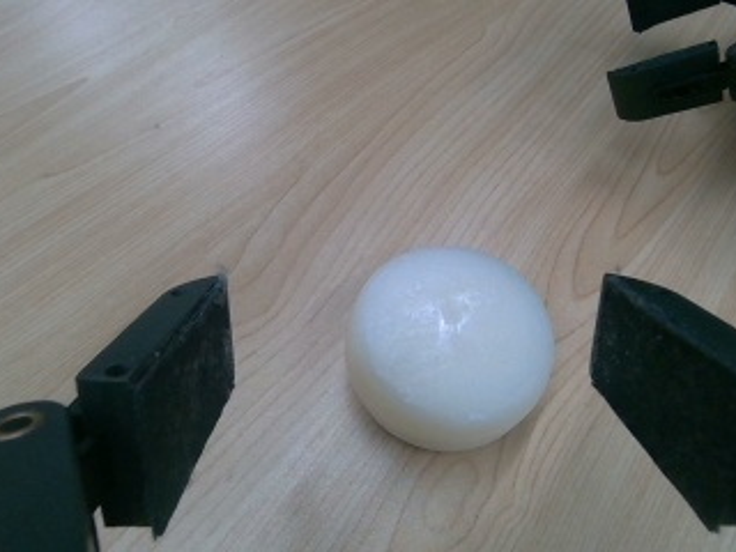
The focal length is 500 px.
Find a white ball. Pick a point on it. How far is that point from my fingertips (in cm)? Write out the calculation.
Where the fingertips would meet: at (403, 309), depth ~ 11.4 cm
White ball: at (451, 336), depth ~ 14.9 cm
Forward = object depth - fingertip depth = 14.9 - 11.4 = 3.5 cm
Right of the fingertips ~ 1.7 cm
Down from the fingertips ~ 1.1 cm
Distance = sqrt(forward**2 + right**2 + down**2) = sqrt(3.5**2 + 1.7**2 + 1.1**2) = 4.0 cm
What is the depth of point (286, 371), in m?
0.183
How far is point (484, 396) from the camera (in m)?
0.142
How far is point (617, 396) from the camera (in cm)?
9.1
